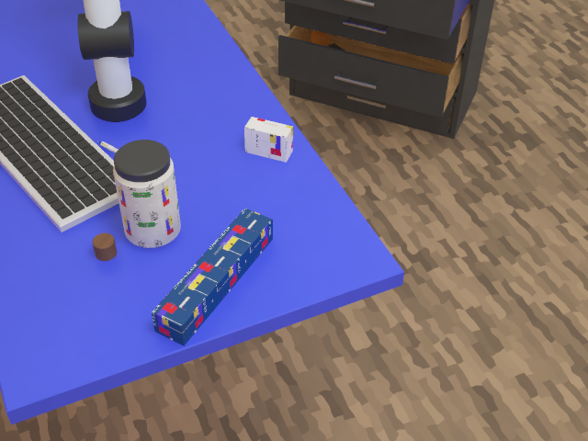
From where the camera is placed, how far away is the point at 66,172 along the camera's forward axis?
1215 mm

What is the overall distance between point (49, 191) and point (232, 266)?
1.034 feet

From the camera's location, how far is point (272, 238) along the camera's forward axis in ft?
3.747

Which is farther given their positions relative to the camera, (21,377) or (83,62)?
(83,62)

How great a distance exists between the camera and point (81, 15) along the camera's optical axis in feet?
4.066

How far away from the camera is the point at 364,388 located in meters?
2.020

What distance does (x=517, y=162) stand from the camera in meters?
2.622

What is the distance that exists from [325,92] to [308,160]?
1.551 metres

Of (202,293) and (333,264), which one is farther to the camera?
(333,264)

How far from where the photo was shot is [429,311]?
7.184ft

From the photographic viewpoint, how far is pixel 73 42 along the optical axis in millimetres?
1488

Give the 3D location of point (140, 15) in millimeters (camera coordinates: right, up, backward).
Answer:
(-287, 383, -1556)

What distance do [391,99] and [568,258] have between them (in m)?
0.692

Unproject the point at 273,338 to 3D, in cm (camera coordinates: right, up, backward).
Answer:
(-5.3, -30.1, -212.4)

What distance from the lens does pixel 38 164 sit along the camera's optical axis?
122.6cm

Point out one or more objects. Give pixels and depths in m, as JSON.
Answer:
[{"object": "box", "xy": [212, 277], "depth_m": 1.043}]

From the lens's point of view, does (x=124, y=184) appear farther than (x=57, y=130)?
No

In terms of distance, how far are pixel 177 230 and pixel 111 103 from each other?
0.942 feet
